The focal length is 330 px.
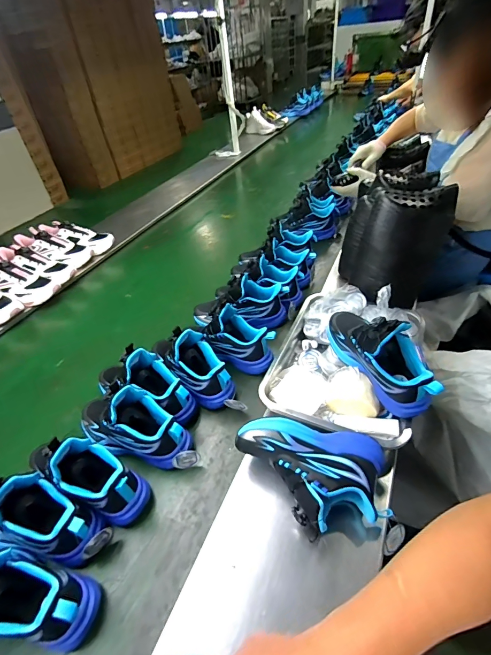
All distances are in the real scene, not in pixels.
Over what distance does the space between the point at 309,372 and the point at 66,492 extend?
0.462 meters

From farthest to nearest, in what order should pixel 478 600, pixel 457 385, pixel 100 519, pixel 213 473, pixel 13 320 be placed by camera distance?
pixel 13 320 → pixel 457 385 → pixel 213 473 → pixel 100 519 → pixel 478 600

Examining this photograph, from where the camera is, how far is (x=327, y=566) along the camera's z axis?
46.4cm

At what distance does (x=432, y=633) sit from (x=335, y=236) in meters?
1.142

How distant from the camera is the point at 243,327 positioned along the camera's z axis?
757 millimetres

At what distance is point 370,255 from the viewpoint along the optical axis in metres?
0.783

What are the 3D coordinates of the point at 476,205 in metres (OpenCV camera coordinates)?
(0.686, -0.361, 0.984)

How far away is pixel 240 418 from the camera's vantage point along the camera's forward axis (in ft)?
2.255

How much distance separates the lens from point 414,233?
73.5cm

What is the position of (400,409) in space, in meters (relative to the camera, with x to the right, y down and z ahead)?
(0.256, 0.136, 0.549)

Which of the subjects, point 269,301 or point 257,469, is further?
point 269,301

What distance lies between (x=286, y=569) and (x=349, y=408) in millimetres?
267

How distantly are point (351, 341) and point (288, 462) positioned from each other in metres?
0.241

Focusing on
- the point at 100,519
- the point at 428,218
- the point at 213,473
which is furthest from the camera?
the point at 428,218

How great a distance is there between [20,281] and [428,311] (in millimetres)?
1282

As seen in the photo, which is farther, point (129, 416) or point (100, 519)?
point (129, 416)

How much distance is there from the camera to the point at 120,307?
1025 millimetres

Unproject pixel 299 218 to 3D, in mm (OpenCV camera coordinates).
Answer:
(189, -378, 1154)

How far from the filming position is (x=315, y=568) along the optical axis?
0.462 metres

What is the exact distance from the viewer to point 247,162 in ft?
8.609

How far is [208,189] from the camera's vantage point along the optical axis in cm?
176.7

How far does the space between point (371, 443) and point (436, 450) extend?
20.37 inches

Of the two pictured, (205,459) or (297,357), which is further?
(297,357)
